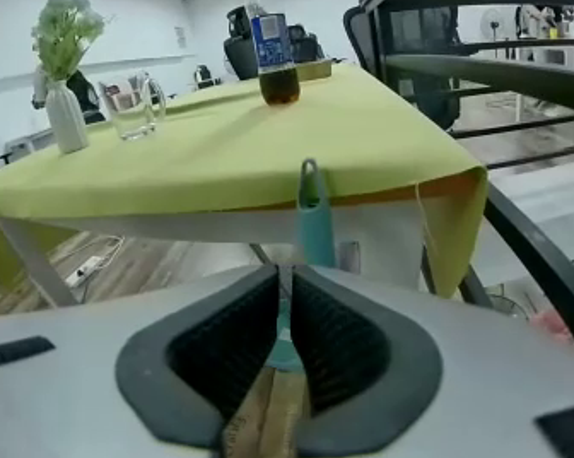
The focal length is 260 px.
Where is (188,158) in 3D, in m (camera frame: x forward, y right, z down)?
(0.220, -0.090, -0.061)

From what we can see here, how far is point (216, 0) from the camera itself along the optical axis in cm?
433.0

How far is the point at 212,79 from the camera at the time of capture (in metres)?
5.23

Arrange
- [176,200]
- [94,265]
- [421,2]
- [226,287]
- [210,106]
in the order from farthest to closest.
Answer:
[94,265] → [421,2] → [210,106] → [176,200] → [226,287]

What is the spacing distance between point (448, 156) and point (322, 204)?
0.08 m

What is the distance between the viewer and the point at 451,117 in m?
1.09

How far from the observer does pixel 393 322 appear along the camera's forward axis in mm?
75

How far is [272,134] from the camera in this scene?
0.24m

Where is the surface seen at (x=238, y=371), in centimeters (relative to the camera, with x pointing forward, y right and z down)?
(10.1, -1.8, 5.6)

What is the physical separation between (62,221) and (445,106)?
1405 mm

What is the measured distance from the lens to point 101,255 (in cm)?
142.8

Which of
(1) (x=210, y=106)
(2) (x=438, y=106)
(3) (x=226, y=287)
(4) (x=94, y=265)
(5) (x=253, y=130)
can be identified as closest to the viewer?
(3) (x=226, y=287)

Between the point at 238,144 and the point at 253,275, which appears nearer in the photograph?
the point at 253,275

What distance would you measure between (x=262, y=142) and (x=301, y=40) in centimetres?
232.6

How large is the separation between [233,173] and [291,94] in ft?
0.84

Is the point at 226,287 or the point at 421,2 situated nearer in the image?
the point at 226,287

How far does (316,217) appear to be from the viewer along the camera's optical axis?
0.15 metres

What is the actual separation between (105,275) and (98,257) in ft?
0.77

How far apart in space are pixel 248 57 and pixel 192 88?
5.17 metres

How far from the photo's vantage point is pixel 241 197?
0.561 ft

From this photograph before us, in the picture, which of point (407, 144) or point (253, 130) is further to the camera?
point (253, 130)

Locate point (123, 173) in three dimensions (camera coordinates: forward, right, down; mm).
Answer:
(218, -155, -44)

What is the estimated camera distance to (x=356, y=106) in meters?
0.27
